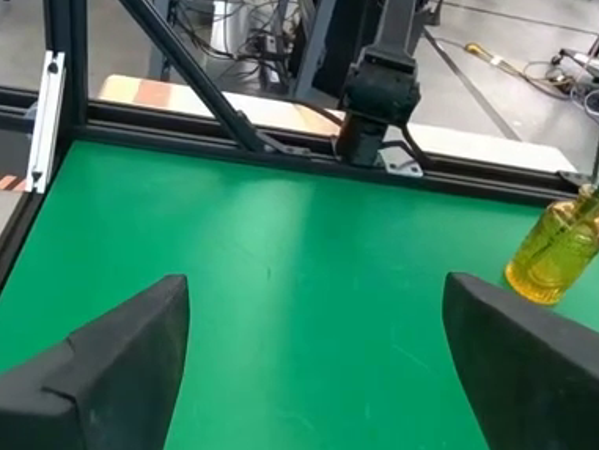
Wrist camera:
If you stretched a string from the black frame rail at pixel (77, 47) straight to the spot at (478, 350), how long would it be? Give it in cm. approximately 56 centimeters
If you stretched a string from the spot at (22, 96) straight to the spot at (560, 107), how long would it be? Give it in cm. approximately 364 centimeters
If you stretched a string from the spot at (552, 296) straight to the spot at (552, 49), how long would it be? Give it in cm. approximately 448 centimeters
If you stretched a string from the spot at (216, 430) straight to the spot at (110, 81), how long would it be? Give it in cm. approximately 54 centimeters
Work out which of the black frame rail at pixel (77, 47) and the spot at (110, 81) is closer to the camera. the black frame rail at pixel (77, 47)
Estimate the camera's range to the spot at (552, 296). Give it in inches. approximately 22 inches
